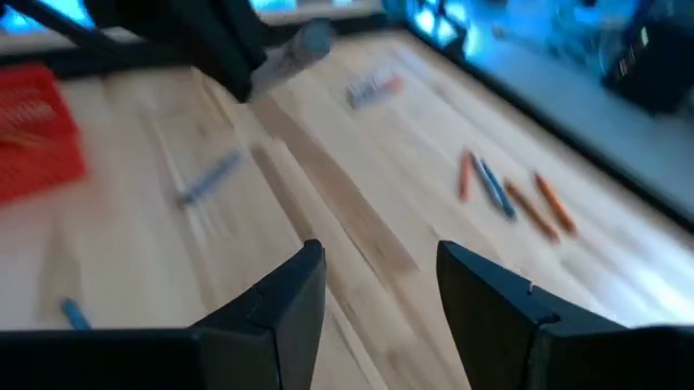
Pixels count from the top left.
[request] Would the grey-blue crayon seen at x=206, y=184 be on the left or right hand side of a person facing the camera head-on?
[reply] Right
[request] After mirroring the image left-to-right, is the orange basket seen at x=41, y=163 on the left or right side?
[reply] Right
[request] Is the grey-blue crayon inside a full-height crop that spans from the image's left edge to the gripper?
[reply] Yes
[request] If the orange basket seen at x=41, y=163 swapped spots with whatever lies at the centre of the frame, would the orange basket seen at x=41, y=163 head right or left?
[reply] Right
